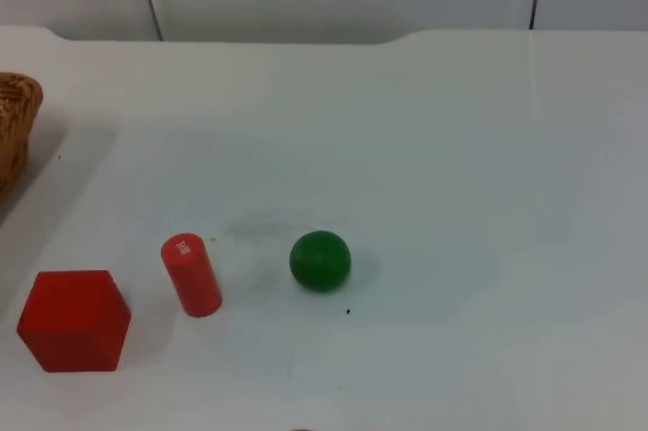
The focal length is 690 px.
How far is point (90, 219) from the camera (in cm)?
57.7
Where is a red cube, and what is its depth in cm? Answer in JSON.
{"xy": [74, 322], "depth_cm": 44.3}
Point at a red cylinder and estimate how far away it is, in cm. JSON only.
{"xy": [191, 274], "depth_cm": 47.0}
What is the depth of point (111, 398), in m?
0.46
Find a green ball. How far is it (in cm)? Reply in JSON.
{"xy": [321, 259], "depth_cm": 49.2}
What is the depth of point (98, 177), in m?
0.61
